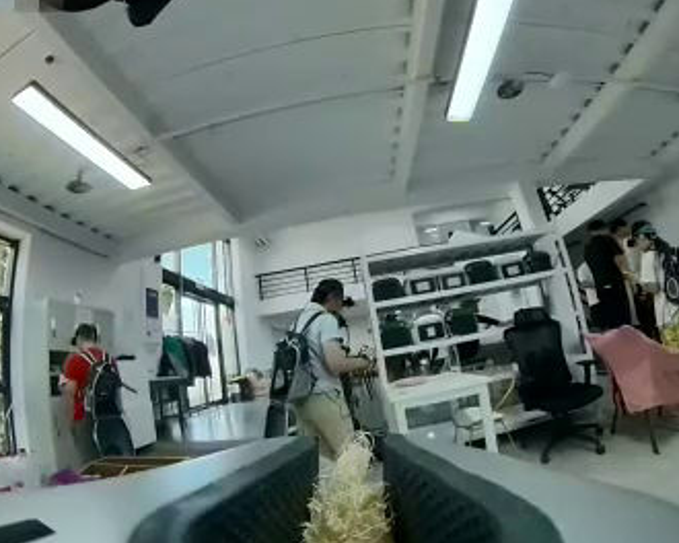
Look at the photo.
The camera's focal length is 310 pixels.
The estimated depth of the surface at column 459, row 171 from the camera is 3.40 m.
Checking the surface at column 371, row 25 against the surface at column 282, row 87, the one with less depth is the surface at column 371, row 25.
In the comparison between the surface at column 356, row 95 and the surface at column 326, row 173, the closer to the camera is the surface at column 356, row 95.
